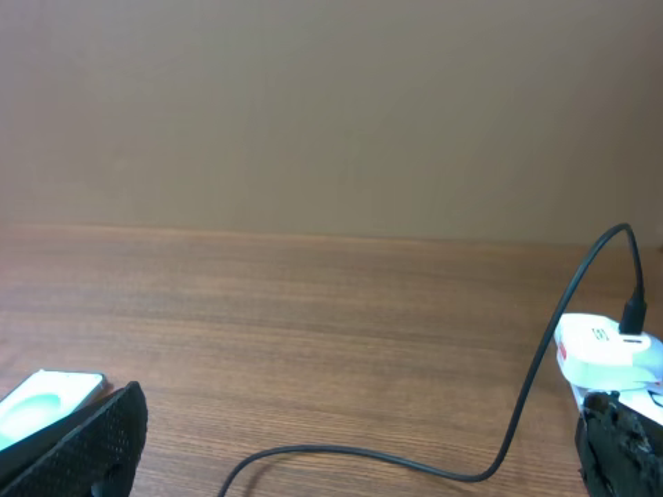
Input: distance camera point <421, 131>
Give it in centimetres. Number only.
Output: 58
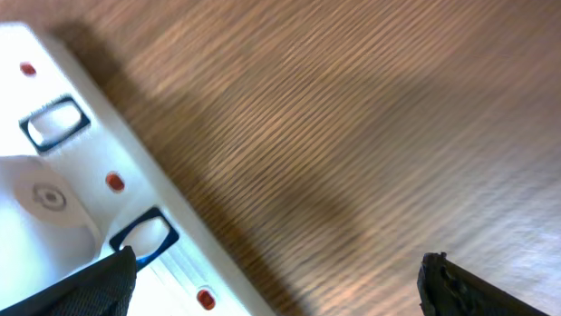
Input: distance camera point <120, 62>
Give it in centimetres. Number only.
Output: 13
